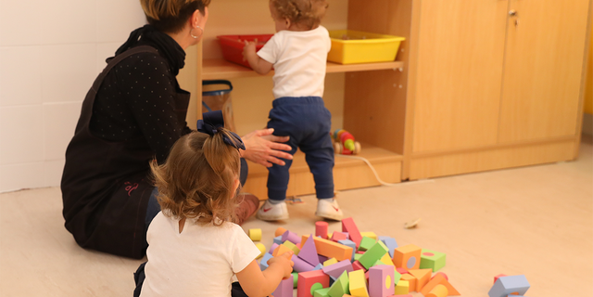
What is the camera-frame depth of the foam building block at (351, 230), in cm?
188.2
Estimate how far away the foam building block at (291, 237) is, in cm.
185.3
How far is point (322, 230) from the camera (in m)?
1.890
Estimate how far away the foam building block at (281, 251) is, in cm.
172.2
